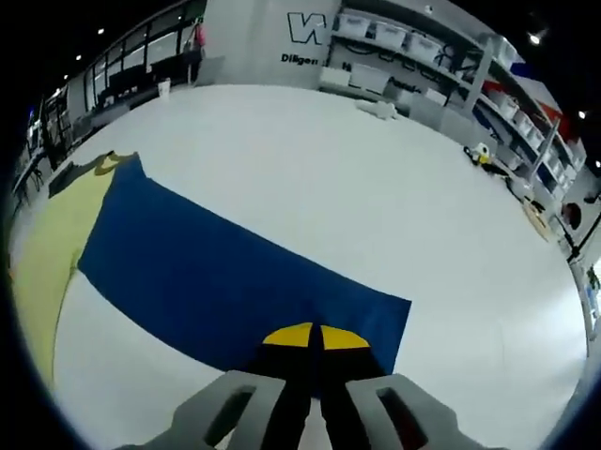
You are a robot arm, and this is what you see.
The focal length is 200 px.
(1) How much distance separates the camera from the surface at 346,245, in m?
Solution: That's 0.174 metres.
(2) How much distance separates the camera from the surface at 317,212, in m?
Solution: That's 0.195 metres.
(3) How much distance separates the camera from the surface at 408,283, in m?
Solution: That's 0.157 metres.
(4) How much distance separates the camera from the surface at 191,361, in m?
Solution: That's 0.091 metres.
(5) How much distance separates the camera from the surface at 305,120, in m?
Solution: That's 0.382 metres.
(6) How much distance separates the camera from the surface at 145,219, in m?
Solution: That's 0.148 metres.
